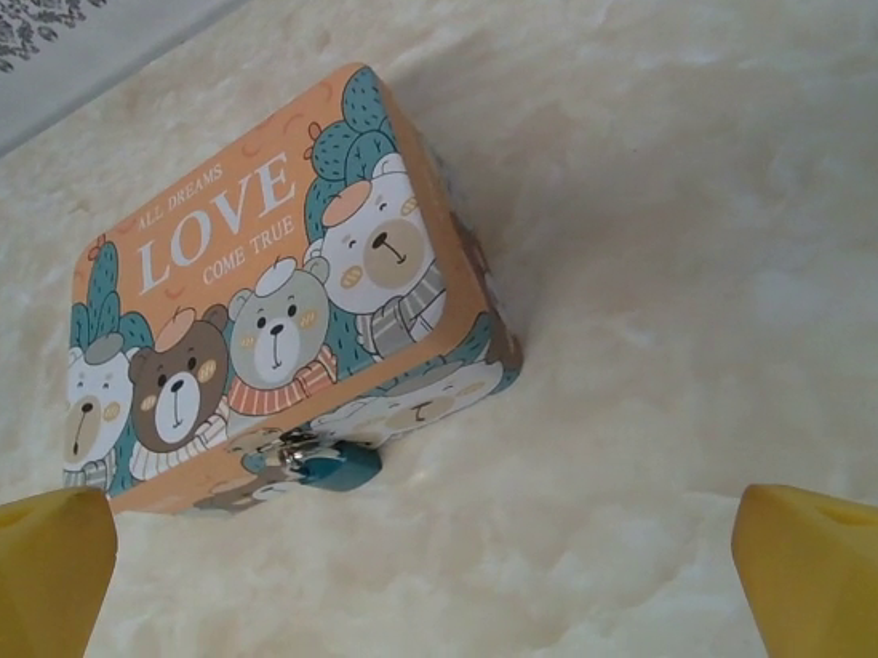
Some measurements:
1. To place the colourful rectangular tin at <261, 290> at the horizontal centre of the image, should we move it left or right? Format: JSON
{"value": "right"}
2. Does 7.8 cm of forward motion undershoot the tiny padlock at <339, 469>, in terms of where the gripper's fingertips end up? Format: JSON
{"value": true}
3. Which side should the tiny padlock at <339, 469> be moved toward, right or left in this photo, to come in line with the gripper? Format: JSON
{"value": "right"}
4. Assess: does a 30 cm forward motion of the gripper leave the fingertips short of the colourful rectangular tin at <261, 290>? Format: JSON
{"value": false}
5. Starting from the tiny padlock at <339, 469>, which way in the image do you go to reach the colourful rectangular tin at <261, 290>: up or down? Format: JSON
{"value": "up"}
